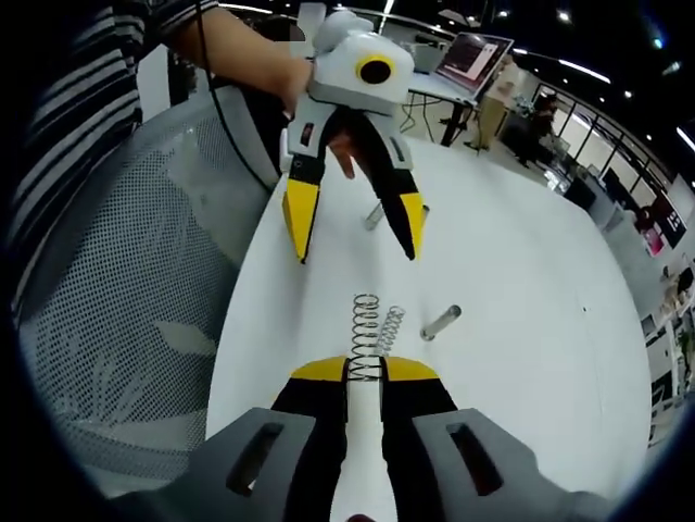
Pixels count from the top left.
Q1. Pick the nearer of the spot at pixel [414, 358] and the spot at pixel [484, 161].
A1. spot at pixel [414, 358]

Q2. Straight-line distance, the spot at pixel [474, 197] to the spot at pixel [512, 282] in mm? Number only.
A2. 204

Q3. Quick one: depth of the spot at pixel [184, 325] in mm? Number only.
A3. 180

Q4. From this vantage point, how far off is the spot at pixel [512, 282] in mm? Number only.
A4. 285

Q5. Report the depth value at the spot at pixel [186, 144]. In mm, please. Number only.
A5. 182

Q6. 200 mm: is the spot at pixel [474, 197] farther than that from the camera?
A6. Yes

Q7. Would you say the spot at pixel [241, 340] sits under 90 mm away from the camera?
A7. No

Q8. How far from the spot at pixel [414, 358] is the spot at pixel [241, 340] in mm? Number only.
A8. 163

